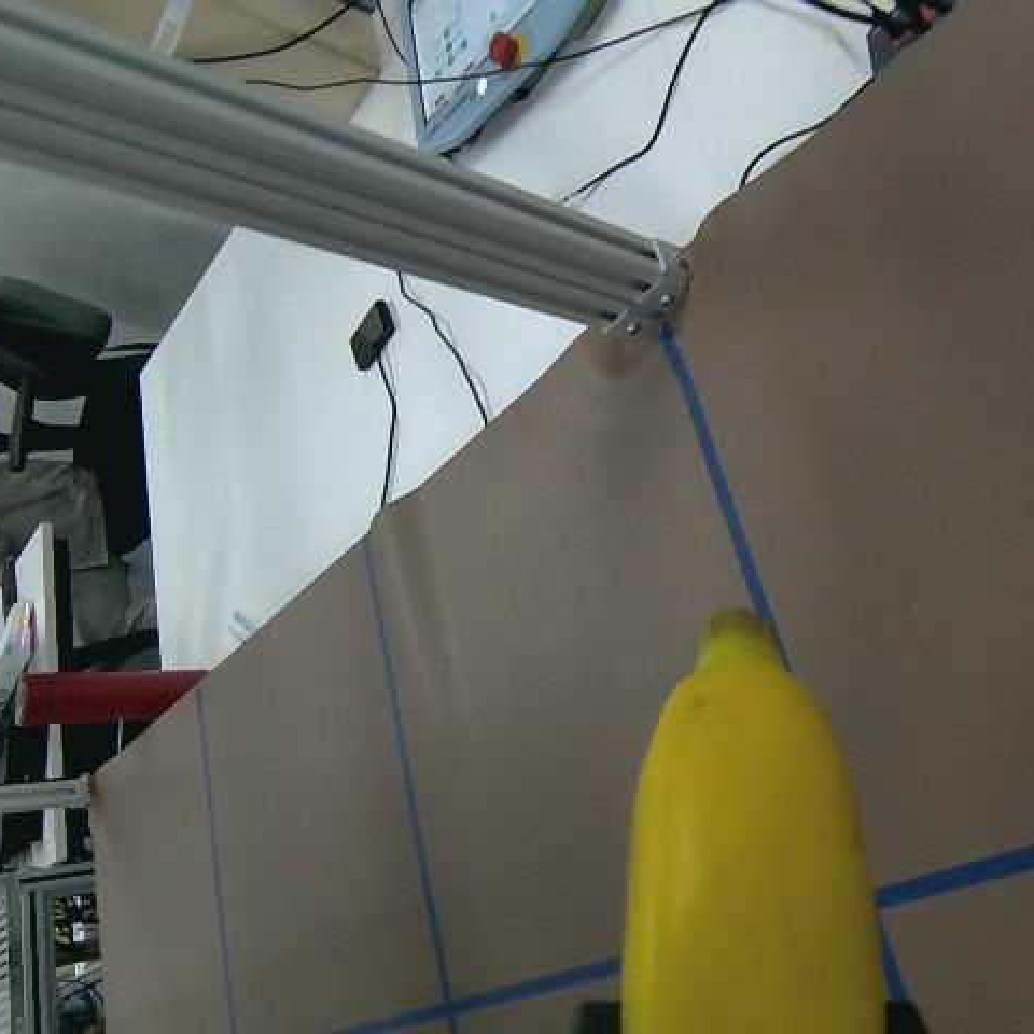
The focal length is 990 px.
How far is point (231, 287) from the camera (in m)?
1.44
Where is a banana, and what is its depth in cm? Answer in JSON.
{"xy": [752, 935], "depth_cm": 12.7}
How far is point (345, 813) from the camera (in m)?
0.88
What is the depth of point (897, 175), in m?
0.52
